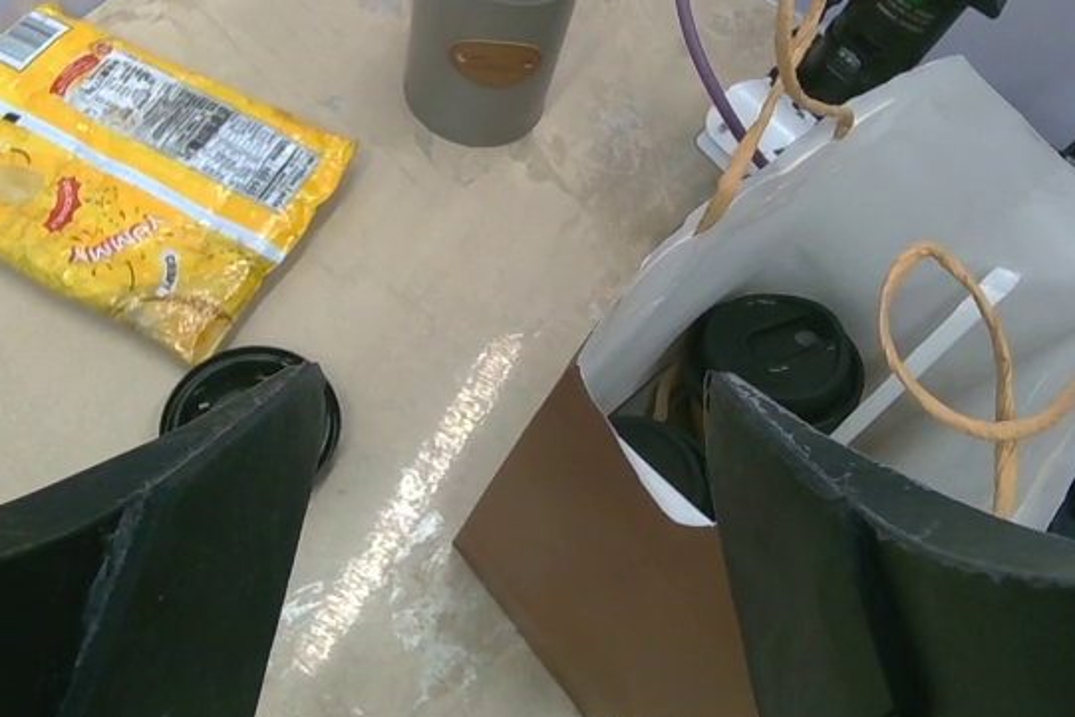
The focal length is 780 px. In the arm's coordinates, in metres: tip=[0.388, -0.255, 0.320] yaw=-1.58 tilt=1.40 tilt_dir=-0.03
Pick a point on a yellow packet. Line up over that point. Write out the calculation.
Yellow packet: pixel (146, 189)
Spot straight below the gripper: (432, 610)
Error right in the picture ~ -0.187 m
Error up in the picture ~ 0.217 m
Picture right, in the arm's axes = (cos(yaw), sin(yaw)) = (cos(-1.58), sin(-1.58)) = (-0.009, -1.000)
Picture up, in the arm's axes = (-sin(yaw), cos(yaw)) = (1.000, -0.009)
Move = error right * picture right + error up * picture up = -0.187 * (-0.009, -1.000) + 0.217 * (1.000, -0.009) = (0.219, 0.185) m
Goal = tip + move = (0.388, -0.255) + (0.219, 0.185) = (0.607, -0.070) m
Distance to move = sqrt(0.219**2 + 0.185**2) = 0.287 m
Lined up before moving (within 0.02 m)? 0.287 >= 0.02, so no
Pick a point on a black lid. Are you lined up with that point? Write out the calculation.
Black lid: pixel (785, 344)
Spot straight below the gripper: (432, 610)
Error right in the picture ~ 0.162 m
Error up in the picture ~ 0.112 m
Picture right, in the arm's axes = (cos(yaw), sin(yaw)) = (cos(-1.58), sin(-1.58)) = (-0.009, -1.000)
Picture up, in the arm's axes = (-sin(yaw), cos(yaw)) = (1.000, -0.009)
Move = error right * picture right + error up * picture up = 0.162 * (-0.009, -1.000) + 0.112 * (1.000, -0.009) = (0.111, -0.163) m
Goal = tip + move = (0.388, -0.255) + (0.111, -0.163) = (0.499, -0.418) m
Distance to move = sqrt(0.111**2 + (-0.163)**2) = 0.197 m
Lined up (within 0.02 m)? 0.197 >= 0.02, so no
